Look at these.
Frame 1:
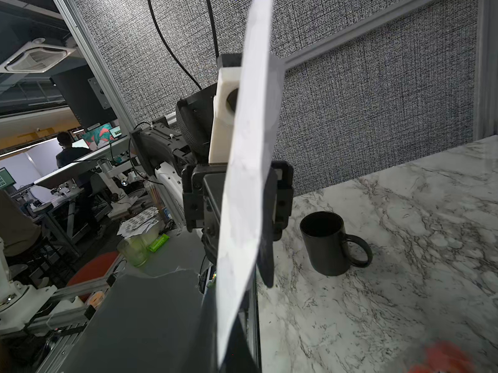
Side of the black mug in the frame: right.
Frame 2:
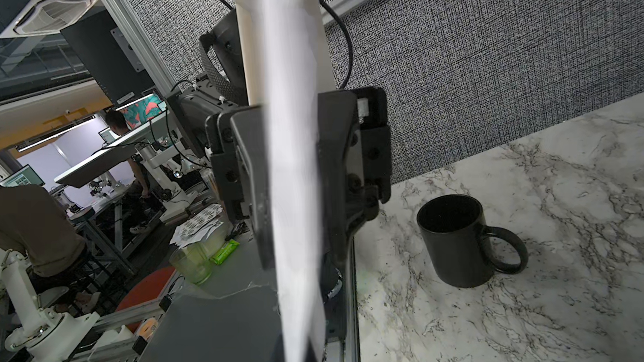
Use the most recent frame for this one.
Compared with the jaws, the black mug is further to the right in the image.
